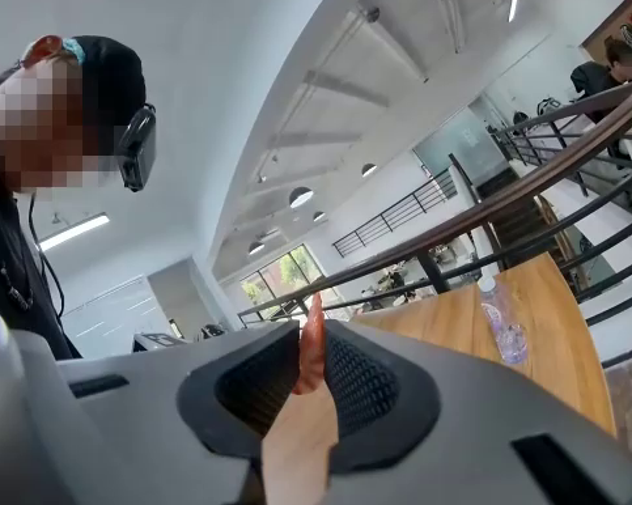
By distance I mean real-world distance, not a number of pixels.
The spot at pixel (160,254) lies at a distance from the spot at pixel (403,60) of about 6.01 m.
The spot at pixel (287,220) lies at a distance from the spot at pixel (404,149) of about 4.51 m.
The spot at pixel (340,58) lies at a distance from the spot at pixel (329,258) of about 6.50 m.
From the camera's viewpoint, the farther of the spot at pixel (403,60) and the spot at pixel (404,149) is the spot at pixel (404,149).
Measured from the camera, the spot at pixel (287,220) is 6.73 m away.
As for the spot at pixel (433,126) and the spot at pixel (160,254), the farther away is the spot at pixel (433,126).
